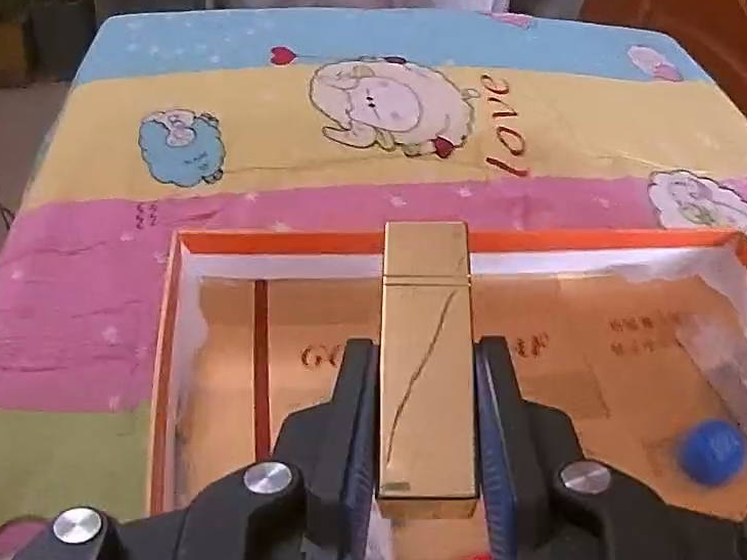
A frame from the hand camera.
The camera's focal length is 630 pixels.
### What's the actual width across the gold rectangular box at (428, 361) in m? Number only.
0.018

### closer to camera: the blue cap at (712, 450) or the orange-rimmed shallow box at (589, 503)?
orange-rimmed shallow box

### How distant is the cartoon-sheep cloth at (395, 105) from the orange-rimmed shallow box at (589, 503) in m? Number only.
0.360

